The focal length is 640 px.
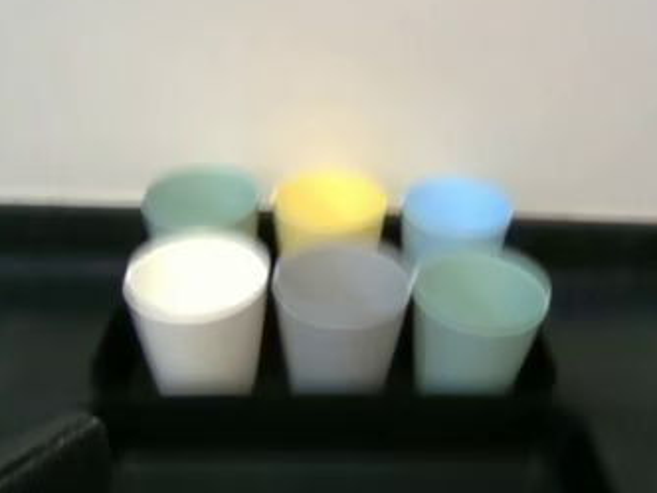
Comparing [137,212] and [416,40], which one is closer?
[416,40]

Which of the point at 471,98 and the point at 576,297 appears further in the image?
the point at 576,297

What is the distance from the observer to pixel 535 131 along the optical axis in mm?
454

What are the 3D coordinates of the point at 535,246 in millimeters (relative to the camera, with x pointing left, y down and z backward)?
(-166, 0, -500)

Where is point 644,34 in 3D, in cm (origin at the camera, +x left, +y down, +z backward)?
(-21.3, -14.3, -41.8)

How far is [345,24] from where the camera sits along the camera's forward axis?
41.7 centimetres

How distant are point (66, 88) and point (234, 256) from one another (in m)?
0.188

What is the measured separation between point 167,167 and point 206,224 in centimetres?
7.9

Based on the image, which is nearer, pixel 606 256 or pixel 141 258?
pixel 141 258

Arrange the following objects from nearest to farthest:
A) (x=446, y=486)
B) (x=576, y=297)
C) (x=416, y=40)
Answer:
(x=446, y=486), (x=416, y=40), (x=576, y=297)

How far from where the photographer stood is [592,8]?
1.344ft

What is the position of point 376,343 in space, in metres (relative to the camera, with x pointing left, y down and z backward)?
(-0.025, 0.049, -0.322)

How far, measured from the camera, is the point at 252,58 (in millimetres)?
432

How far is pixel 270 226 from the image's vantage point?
47.0cm

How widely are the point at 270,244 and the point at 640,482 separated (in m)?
0.284

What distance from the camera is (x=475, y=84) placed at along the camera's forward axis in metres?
0.437

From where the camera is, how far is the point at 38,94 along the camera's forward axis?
1.487 ft

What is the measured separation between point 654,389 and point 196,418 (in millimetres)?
291

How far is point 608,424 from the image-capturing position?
1.242ft

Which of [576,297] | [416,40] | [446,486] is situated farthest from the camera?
[576,297]

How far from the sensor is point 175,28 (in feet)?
1.388

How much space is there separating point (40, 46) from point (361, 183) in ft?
0.747
